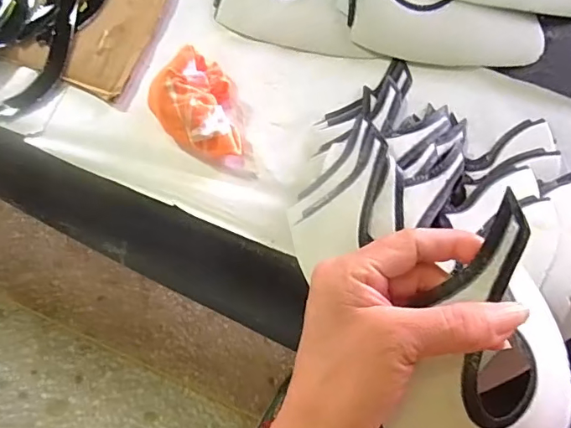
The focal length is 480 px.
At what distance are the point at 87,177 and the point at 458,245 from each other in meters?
0.312

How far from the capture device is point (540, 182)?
0.376m

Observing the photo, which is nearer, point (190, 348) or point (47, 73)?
point (47, 73)

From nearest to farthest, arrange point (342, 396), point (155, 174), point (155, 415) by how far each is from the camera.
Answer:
point (342, 396) → point (155, 174) → point (155, 415)

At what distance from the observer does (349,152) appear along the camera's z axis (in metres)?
0.370

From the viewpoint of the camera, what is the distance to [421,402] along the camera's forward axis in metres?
0.237

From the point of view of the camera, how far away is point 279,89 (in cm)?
41.0

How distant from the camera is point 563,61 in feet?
1.354

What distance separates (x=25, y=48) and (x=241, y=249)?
0.878 feet

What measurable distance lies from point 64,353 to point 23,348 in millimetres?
102

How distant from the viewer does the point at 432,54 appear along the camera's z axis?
410 millimetres

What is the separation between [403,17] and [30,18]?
33.5 centimetres

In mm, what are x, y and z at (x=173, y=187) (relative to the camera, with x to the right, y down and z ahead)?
(-93, -23, 395)

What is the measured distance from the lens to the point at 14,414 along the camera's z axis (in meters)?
1.106

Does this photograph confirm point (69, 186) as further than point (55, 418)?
No

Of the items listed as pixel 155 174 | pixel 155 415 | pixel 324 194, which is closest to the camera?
pixel 324 194

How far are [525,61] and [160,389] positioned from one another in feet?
3.285

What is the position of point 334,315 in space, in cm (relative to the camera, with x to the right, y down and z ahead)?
(2.2, 4.6, 22.1)

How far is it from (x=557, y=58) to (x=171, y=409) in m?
1.014

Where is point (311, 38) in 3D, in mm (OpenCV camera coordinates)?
(23, -156, 416)

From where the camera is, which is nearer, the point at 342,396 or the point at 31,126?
the point at 342,396

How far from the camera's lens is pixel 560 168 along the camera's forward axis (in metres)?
0.385

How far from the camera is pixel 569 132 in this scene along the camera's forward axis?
39.4 cm
